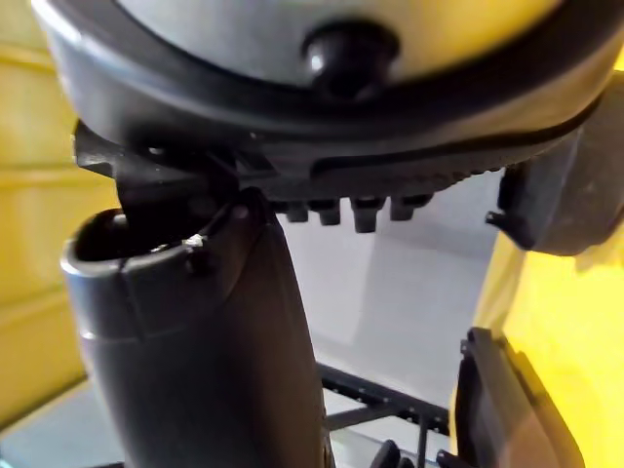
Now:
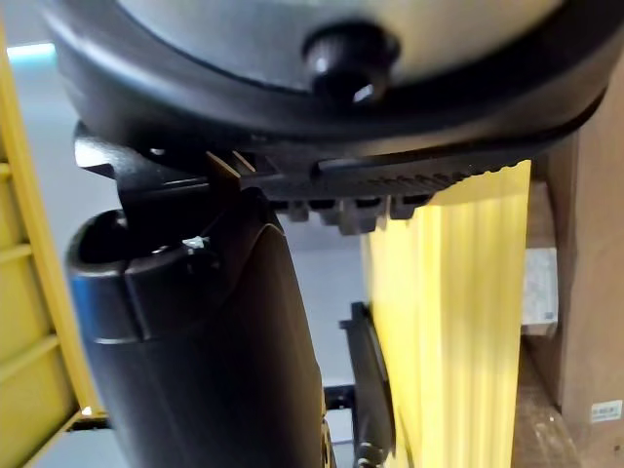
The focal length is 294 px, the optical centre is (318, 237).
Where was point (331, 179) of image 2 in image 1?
on the gripper
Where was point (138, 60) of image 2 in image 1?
moved
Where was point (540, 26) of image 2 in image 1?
on the gripper
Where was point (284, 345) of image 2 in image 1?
on the gripper
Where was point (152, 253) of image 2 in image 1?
on the gripper
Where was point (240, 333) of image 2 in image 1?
on the gripper
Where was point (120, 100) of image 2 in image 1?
on the gripper
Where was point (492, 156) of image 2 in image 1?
on the gripper
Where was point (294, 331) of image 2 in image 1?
on the gripper
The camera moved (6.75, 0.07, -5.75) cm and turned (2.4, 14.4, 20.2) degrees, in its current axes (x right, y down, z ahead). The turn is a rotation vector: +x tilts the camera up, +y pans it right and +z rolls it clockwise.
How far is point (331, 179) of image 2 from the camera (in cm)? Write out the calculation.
Same point in image 1: it moves with the camera, so can't triangulate
Estimated depth ≈ 7.5 cm
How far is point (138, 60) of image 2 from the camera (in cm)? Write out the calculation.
Same point in image 1: it moved, so can't triangulate
Estimated depth ≈ 4.9 cm
